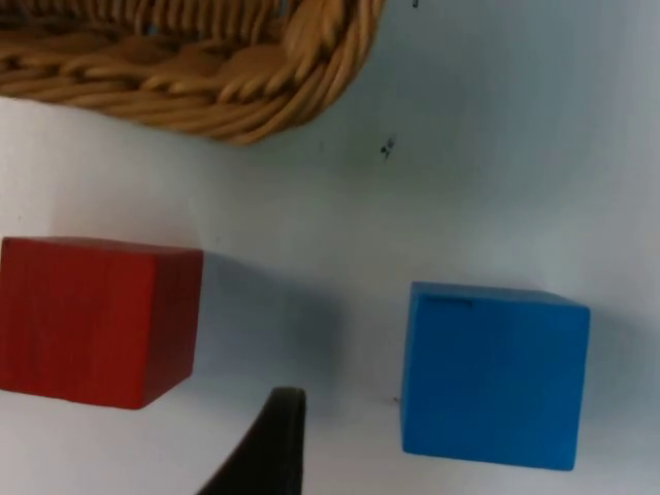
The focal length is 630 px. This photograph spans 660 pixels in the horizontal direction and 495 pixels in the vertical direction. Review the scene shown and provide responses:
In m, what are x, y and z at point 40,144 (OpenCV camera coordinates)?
(-0.111, -0.047, 0.245)

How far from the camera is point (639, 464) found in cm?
22.7

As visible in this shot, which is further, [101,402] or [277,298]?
[277,298]

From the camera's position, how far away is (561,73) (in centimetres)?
22.4

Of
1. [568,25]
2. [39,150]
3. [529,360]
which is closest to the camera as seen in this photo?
[529,360]

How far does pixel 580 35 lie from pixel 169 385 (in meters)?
0.188

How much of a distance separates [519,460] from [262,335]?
0.103m

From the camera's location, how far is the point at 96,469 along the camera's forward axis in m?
0.249

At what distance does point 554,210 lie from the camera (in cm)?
22.7

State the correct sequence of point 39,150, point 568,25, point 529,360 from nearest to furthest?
1. point 529,360
2. point 568,25
3. point 39,150

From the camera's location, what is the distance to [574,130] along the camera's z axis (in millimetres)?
225

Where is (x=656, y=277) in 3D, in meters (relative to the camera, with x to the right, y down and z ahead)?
(0.115, 0.004, 0.224)

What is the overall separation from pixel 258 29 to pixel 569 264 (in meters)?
0.141

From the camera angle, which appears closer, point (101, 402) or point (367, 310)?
point (101, 402)

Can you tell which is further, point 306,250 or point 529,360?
point 306,250

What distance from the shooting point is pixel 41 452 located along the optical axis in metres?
0.251

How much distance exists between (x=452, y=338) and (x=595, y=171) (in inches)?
3.54

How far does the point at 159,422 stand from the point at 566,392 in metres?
0.151

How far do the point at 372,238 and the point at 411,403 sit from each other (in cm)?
7.0

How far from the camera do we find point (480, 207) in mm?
229

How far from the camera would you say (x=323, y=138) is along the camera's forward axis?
0.767 feet

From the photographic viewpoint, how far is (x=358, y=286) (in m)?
0.235

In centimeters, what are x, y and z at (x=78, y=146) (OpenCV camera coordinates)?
(-9.6, -4.6, 24.4)
